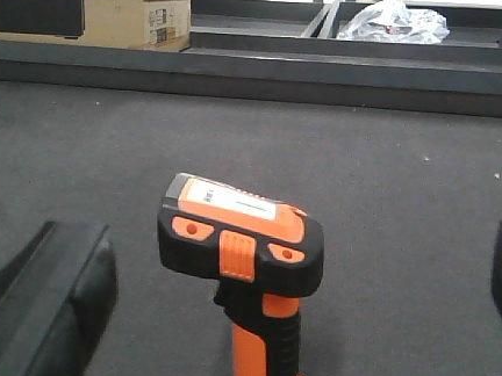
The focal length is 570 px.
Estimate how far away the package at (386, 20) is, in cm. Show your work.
Physical size ~ 27.4 cm
Endpoints: (352, 19), (445, 24)
Size in pixels = sqrt((445 - 352)**2 + (24 - 19)**2) = 93 px
Distance from the camera = focal length * physical size / size in pixels = 570 * 27.4 / 93 = 167.9 cm
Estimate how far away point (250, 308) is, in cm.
36.6
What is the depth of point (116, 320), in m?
0.506
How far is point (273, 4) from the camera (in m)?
1.948
